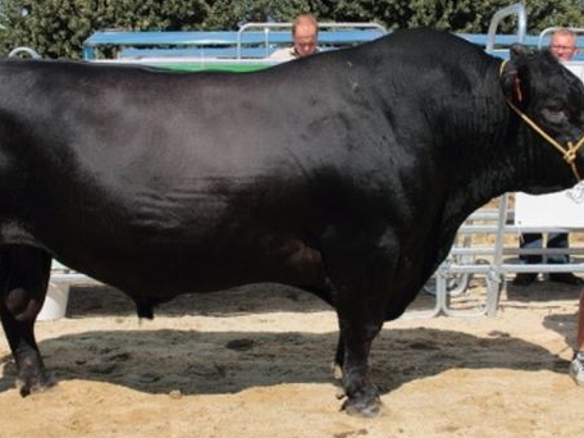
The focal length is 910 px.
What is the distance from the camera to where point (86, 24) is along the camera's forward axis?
68.9ft

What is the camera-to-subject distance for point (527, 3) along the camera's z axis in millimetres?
19142

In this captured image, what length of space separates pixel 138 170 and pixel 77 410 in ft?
4.30

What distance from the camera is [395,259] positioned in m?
4.33

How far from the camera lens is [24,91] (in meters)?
4.35

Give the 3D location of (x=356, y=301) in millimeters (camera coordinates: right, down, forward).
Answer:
(313, 400, 4377)

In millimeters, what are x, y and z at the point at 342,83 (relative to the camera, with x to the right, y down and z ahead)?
(241, -644, 4324)

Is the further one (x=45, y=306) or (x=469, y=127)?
(x=45, y=306)

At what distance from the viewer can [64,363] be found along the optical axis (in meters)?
5.50

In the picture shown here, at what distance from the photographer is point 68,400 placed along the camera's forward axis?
4765mm

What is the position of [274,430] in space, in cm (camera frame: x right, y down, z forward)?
(-8, 99, 424)

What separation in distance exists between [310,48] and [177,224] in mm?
2914

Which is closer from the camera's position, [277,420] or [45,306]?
[277,420]

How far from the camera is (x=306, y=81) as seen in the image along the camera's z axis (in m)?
4.35

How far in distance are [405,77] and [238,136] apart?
2.80 ft

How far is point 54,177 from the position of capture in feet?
14.0

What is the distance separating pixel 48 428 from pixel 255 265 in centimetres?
126

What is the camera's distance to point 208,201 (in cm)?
419

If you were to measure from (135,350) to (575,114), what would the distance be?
3.05 metres

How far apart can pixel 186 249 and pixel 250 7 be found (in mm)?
25119

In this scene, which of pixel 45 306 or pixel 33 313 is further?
pixel 45 306
